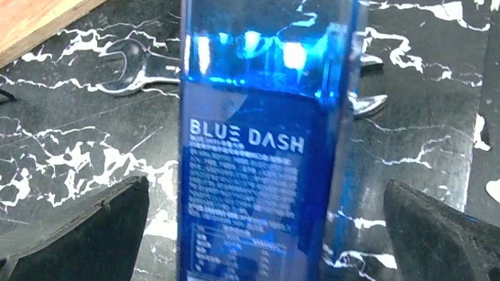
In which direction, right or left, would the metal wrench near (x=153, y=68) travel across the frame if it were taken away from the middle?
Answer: Left.
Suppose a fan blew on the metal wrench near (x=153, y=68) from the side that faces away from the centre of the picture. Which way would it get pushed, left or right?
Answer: Right.
